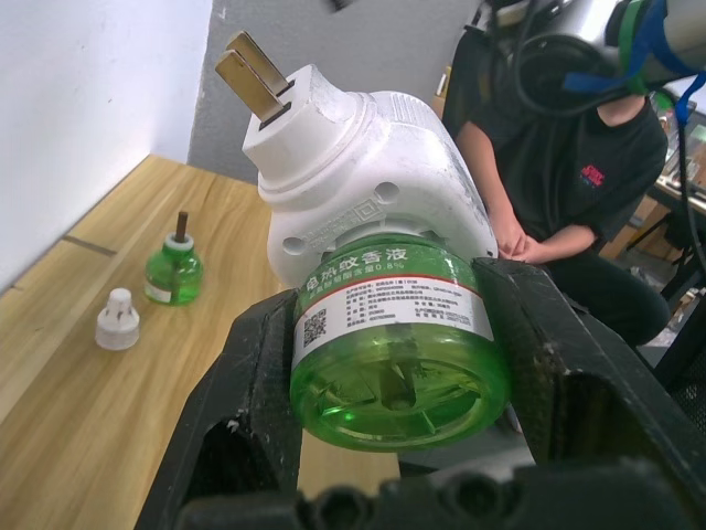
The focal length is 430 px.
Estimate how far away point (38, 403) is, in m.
0.232
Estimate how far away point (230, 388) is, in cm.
6.6
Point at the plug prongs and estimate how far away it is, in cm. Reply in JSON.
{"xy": [254, 75], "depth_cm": 10.0}
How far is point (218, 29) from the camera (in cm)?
64.1
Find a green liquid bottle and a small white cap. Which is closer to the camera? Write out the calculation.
Green liquid bottle: at (393, 354), depth ≈ 7.1 cm
Small white cap: at (116, 319), depth ≈ 26.9 cm
Compare the depths: 7.1 < 26.9
Closer to the camera: green liquid bottle
